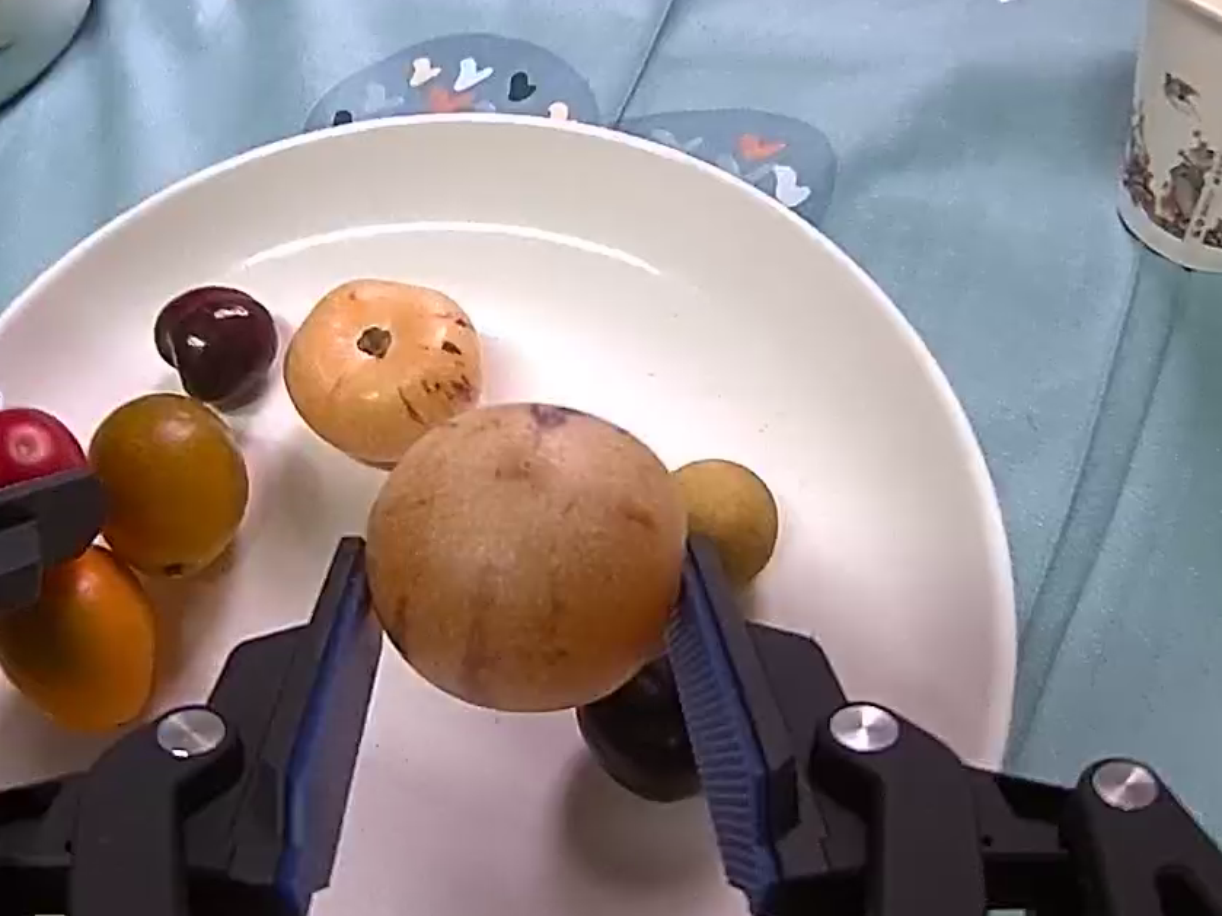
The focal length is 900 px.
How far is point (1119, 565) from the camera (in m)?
0.173
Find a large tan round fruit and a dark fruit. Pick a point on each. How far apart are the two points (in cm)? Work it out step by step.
Large tan round fruit: at (526, 555), depth ≈ 9.7 cm
Dark fruit: at (638, 744), depth ≈ 14.6 cm
Gap across the image ≈ 5.2 cm
Depth gap = 14.6 - 9.7 = 4.9 cm
Total distance = √(gap across the image² + depth gap²) = √(5.2² + 4.9²) = 7.1 cm
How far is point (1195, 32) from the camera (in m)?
0.177
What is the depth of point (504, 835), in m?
0.157
